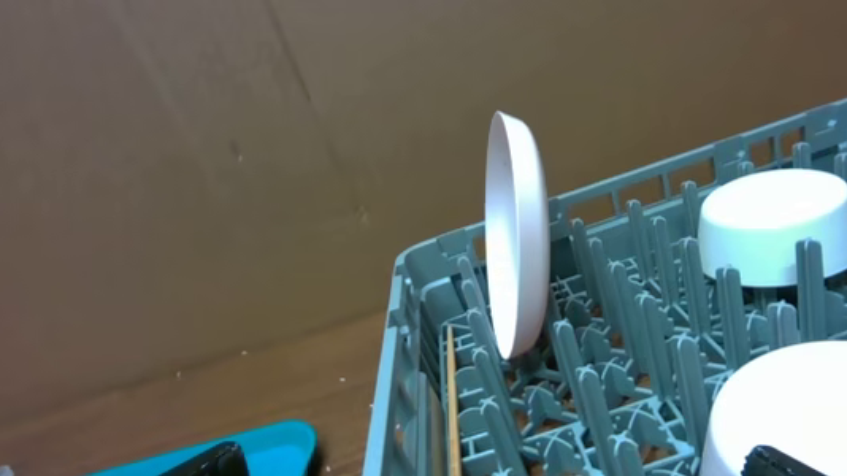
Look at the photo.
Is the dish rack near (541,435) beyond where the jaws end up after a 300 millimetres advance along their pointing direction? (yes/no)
no
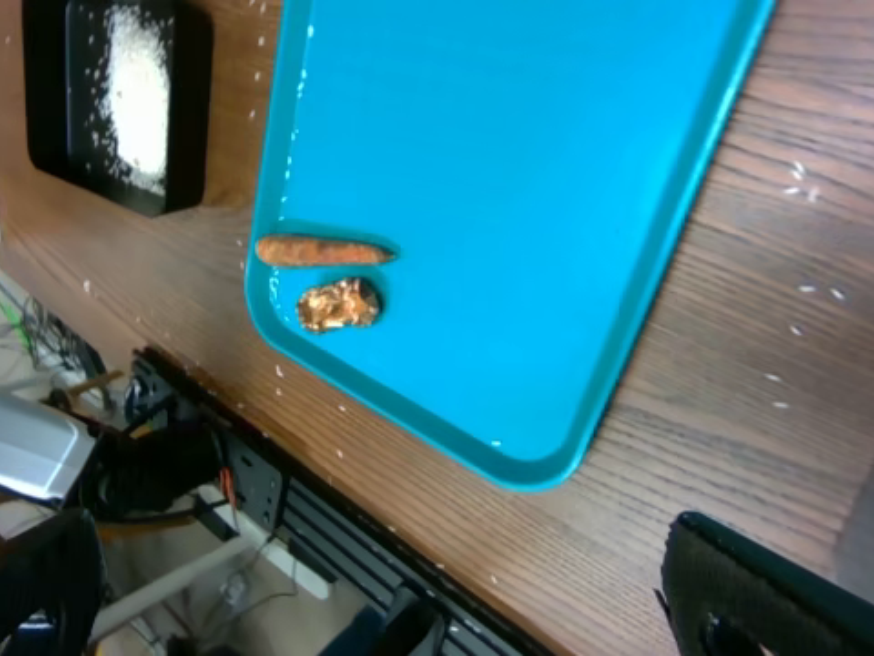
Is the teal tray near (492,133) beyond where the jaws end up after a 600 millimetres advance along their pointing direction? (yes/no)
no
